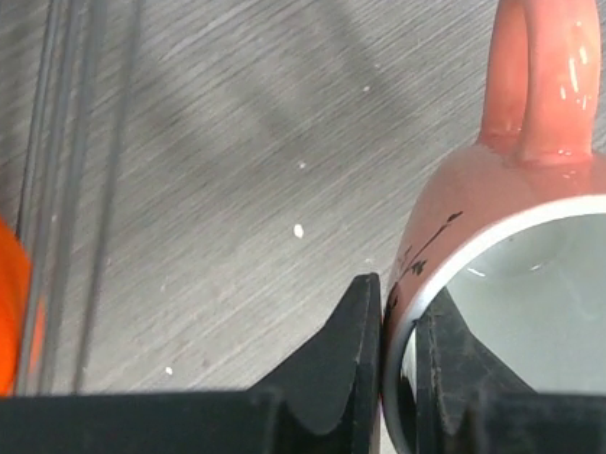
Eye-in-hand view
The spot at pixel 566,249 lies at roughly 17cm from the camera.
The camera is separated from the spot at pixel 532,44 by 12cm.
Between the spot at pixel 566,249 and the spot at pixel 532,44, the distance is 7cm.
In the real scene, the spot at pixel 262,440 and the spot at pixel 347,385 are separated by 4cm, point to point.
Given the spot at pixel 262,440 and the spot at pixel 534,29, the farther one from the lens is the spot at pixel 534,29.
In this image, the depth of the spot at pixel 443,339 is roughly 10cm.
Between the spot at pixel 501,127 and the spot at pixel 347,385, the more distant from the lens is the spot at pixel 501,127.
